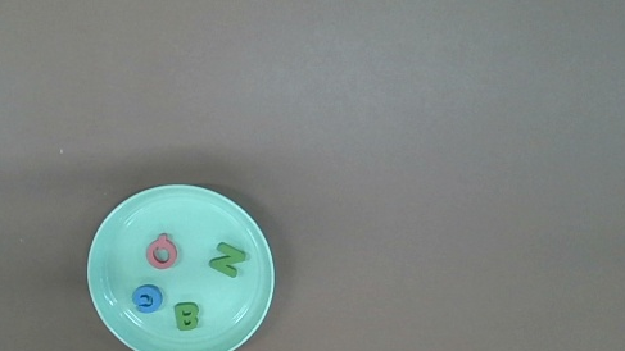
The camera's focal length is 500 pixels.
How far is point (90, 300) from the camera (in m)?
0.562
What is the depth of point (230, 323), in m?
0.555
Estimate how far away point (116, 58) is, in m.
0.504
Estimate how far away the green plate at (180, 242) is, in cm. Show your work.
Real size ~ 20.0 cm
Opposite edges: (87, 274), (273, 274)
Size in pixels = 273 - 87 = 186 px
Depth = focal length * real size / size in pixels = 500 * 20.0 / 186 = 53.8 cm
